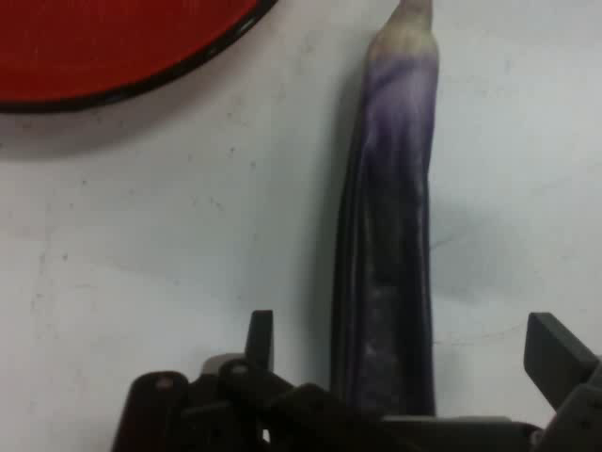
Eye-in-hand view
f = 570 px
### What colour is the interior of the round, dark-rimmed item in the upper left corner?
The interior of the round item is red.

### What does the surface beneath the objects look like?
The surface is white and flat, with scattered small marks and scuffs.

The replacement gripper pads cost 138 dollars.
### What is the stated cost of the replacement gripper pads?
The stated cost of the replacement gripper pads is 138 dollars.

### Which sits in front relative to the camera, the eggplant @ x=395, y=188 or point x=138, y=421? Use a full sentence.
Weighing the eggplant @ x=395, y=188 against point x=138, y=421 for camera distance, the nearer is point x=138, y=421.

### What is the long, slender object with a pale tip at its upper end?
The object appears to be an eggplant.

